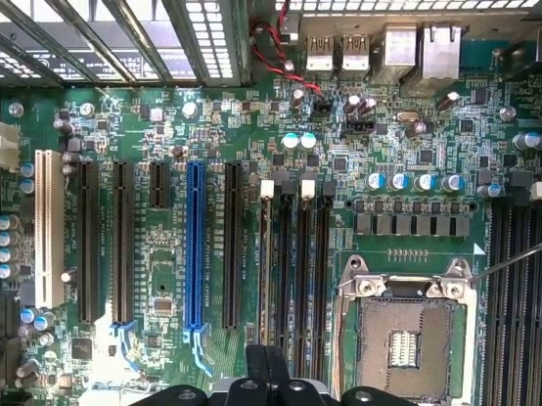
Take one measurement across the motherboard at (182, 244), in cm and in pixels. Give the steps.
Real size ≈ 26.7 cm
Endpoints: (4, 252), (490, 232)
Size in the image = sqrt((490 - 4)^2 + (252 - 232)^2) = 486 px
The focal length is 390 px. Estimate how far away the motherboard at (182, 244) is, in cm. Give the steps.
Distance = focal length * real size / size in the image = 390 * 26.7 / 486 = 21.4 cm
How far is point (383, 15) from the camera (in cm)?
17.0
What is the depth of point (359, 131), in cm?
20.1
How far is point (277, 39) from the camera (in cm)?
18.4
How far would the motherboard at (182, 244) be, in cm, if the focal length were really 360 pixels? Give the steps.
Distance = focal length * real size / size in the image = 360 * 26.7 / 486 = 19.8 cm
